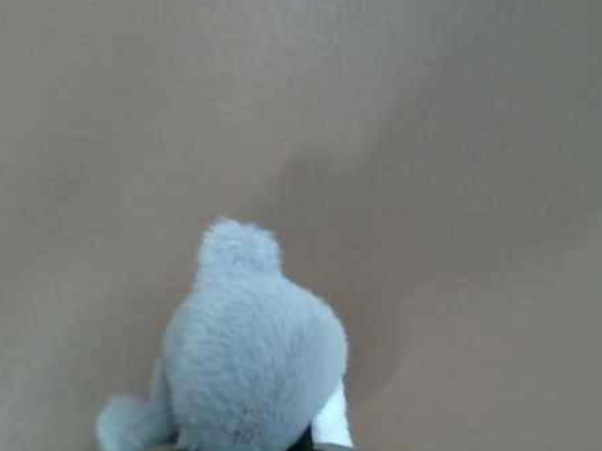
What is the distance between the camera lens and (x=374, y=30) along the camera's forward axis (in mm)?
213

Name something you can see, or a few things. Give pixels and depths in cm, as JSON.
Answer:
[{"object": "grey plush toy", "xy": [247, 372], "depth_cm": 12.8}]

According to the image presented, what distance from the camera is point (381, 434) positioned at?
0.23 meters

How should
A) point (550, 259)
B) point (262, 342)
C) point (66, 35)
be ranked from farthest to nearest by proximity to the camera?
point (550, 259)
point (66, 35)
point (262, 342)

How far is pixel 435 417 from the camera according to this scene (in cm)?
23.2

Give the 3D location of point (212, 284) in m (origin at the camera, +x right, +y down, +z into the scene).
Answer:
(-0.025, 0.016, 0.146)

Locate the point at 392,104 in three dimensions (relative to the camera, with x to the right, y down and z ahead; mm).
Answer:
(37, -50, 217)

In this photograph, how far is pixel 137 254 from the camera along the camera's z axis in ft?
0.71

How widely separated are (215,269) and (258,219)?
0.07 meters

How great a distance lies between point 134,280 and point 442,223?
0.435 ft

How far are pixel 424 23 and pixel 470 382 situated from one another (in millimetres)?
154

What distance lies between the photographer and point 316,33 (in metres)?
0.21

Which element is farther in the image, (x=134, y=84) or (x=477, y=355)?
(x=477, y=355)

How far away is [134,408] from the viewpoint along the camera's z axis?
0.502ft

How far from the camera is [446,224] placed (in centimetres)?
22.4

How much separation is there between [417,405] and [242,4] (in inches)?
7.29

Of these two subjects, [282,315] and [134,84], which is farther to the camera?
[134,84]

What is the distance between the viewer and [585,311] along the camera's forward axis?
0.761 ft
